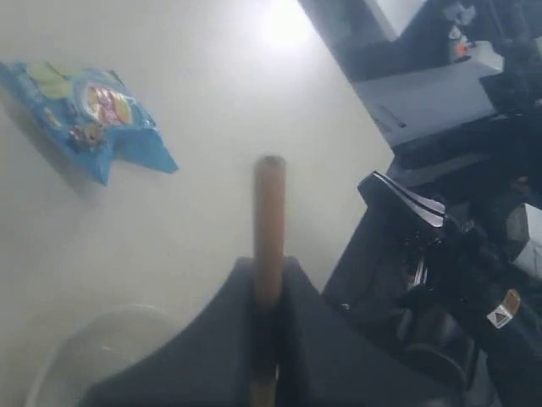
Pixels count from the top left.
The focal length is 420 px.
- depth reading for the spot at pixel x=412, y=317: 445 mm
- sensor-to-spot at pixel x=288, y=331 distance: 83 mm
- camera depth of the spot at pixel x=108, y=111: 349 mm
